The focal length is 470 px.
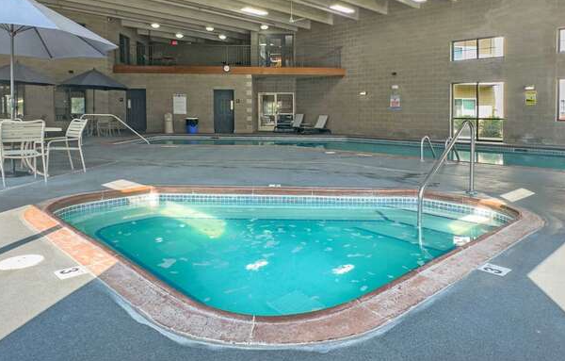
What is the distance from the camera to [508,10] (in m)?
12.7

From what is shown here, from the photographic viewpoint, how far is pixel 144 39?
21.4m

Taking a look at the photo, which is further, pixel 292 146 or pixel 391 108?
pixel 391 108

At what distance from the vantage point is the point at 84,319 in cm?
207

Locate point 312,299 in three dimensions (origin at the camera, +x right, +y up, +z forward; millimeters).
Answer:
(193, -771, 3063)

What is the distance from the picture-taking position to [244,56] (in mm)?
20012

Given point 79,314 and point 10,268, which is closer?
point 79,314

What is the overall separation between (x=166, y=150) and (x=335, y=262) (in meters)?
7.45

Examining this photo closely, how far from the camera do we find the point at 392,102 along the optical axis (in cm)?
1596

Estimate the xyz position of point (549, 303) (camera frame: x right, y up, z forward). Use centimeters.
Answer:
(129, -59, 227)

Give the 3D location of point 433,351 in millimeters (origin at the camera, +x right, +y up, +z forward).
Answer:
(579, -653, 1804)

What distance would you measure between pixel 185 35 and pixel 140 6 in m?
6.52

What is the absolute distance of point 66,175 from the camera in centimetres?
638

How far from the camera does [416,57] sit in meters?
15.1

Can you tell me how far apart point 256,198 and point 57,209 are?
2.02 metres

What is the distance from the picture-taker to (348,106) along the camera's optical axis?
17.4 meters

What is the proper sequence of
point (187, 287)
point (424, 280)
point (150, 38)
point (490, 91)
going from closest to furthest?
point (424, 280) → point (187, 287) → point (490, 91) → point (150, 38)

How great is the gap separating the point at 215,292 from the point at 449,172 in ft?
16.2

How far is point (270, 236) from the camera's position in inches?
175

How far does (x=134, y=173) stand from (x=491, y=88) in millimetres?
12821

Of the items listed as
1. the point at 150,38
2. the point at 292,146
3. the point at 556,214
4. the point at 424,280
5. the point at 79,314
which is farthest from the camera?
the point at 150,38

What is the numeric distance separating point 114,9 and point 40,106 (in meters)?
4.19

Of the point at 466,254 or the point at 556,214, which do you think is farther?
the point at 556,214
